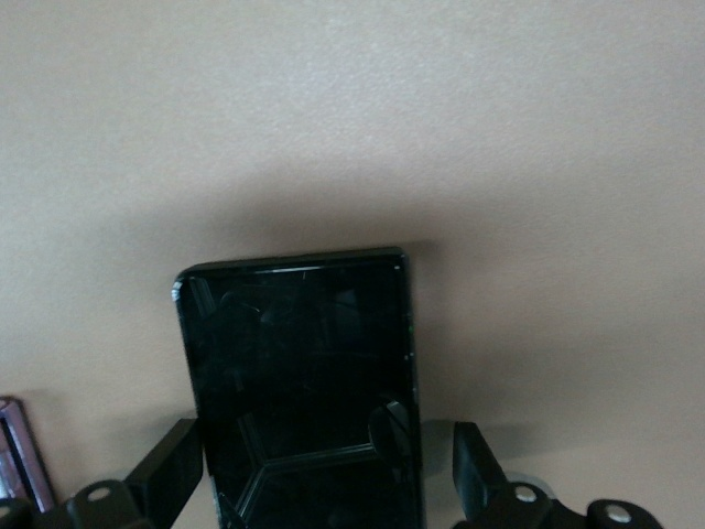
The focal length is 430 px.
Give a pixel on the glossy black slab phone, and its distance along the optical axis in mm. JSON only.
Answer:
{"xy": [303, 376], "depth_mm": 128}

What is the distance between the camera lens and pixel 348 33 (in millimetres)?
117

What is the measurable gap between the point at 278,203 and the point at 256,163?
0.013m

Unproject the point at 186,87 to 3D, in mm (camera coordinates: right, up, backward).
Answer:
(-48, 52, -121)

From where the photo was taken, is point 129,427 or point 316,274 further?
point 129,427

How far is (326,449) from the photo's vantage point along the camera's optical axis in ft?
0.438

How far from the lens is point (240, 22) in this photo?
11.7 centimetres

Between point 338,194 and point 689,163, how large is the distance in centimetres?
10.3

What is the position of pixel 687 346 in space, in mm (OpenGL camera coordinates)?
(108, -25, -138)

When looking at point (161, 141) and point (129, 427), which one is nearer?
point (161, 141)

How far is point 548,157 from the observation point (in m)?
0.124

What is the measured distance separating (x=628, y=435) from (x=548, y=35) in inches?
5.20

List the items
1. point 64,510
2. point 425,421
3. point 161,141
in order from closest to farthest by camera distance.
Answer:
1. point 64,510
2. point 161,141
3. point 425,421

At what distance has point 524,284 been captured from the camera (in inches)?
5.27

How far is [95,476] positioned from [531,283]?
6.59 inches

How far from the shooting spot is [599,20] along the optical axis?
0.115 m

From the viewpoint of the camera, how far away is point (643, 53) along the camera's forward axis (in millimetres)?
117

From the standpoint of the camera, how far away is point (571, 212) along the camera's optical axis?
0.128 m
